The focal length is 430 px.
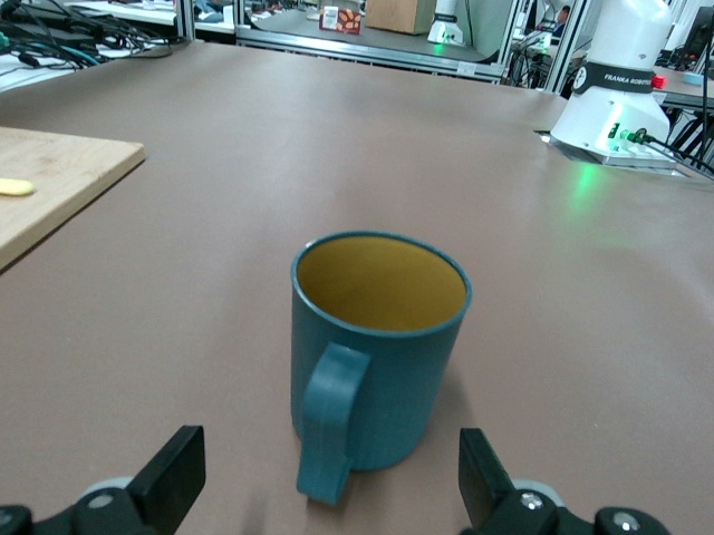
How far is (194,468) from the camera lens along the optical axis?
14.2 centimetres

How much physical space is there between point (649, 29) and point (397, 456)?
0.805 metres

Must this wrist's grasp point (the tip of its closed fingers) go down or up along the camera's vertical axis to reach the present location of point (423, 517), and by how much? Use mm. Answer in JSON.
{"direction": "down", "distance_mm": 52}

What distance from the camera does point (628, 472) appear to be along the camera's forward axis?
0.232 m

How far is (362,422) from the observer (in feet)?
0.617

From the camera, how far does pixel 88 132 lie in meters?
0.565

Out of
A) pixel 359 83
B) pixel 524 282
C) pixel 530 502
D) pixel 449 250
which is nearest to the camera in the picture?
pixel 530 502

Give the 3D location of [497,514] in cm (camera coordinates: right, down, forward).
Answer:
(3.2, 5.6, 10.0)

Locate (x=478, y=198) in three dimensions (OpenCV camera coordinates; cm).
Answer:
(14.7, -9.2, 54.0)

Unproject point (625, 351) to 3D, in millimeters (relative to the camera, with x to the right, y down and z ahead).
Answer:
(197, 59, 320)

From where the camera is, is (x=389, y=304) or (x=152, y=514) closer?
(x=152, y=514)

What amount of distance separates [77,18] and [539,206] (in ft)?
3.848

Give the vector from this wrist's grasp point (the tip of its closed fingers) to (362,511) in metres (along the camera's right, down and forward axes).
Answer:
(0.011, 0.048, 0.034)

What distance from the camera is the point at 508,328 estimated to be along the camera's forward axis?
0.326 meters

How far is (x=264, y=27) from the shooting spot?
1.909 m

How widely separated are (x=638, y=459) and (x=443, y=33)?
8.233ft

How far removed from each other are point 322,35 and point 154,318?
2.004m

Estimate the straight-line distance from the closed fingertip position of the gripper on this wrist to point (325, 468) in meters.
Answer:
0.016

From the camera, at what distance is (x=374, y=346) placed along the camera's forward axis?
0.165 m

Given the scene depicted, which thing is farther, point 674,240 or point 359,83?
point 359,83

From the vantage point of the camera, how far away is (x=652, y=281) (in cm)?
41.3

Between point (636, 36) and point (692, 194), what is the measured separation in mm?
271

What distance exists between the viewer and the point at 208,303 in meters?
0.306

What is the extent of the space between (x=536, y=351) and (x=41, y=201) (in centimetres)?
41.6

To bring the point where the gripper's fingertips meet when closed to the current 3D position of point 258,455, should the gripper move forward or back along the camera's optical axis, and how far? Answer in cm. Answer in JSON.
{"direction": "forward", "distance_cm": 5.1}

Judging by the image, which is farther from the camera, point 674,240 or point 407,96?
point 407,96

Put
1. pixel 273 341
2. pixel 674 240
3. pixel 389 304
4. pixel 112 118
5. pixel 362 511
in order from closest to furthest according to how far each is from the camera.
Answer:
pixel 362 511 → pixel 389 304 → pixel 273 341 → pixel 674 240 → pixel 112 118
